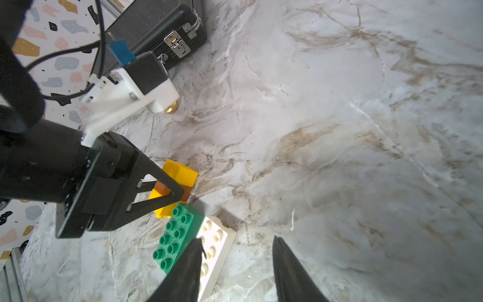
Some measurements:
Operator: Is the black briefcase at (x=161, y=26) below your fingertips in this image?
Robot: no
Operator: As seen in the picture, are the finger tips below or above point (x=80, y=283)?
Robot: above
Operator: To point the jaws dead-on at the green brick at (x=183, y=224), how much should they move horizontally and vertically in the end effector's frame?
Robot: 0.063 m to the left / 0.068 m down
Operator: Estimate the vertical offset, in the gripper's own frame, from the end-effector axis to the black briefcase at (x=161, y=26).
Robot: 0.133 m up
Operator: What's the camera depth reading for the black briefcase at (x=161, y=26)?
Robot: 0.281 m
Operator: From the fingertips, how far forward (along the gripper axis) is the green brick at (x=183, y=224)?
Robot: 0.073 m
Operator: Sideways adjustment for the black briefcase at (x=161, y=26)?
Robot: 0.129 m to the left
